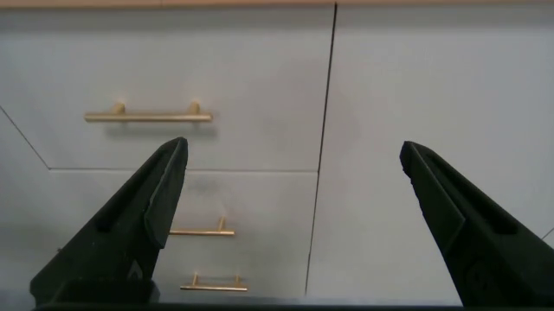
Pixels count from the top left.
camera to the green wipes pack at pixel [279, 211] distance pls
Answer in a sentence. No green wipes pack in view, so I can't say.
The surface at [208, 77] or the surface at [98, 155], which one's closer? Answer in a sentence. The surface at [208, 77] is closer.
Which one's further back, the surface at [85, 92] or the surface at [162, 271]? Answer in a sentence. The surface at [162, 271] is farther.
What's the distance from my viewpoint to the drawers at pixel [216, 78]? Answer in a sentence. I'd say 28.1 centimeters.
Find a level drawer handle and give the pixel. [147, 116]
